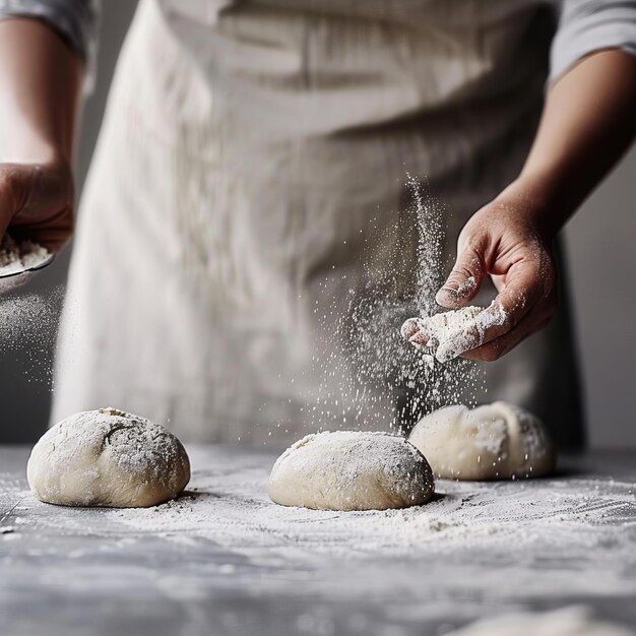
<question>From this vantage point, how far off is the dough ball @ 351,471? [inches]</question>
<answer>34.8 inches.</answer>
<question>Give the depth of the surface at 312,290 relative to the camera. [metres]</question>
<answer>1.101 metres.</answer>
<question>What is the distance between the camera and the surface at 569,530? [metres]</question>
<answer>0.830 metres.</answer>
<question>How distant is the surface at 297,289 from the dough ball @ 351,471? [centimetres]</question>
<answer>26.0 centimetres.</answer>
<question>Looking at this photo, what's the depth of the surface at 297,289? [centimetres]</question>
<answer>110.9 centimetres.</answer>
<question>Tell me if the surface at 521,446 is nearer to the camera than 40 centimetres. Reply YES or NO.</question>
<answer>NO.</answer>
